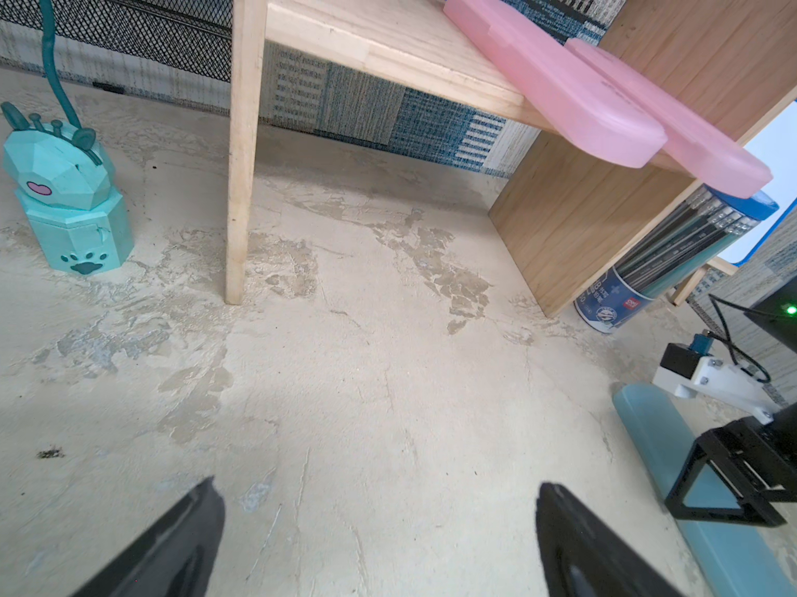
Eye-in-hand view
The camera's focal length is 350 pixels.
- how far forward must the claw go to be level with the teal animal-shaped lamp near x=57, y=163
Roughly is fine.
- about 18 cm
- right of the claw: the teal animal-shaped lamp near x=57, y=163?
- nope
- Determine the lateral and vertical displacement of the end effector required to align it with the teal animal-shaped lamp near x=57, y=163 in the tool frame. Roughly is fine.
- 21 cm to the left and 6 cm up
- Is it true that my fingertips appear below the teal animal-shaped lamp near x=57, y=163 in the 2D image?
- yep
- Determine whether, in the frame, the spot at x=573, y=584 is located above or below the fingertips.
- below
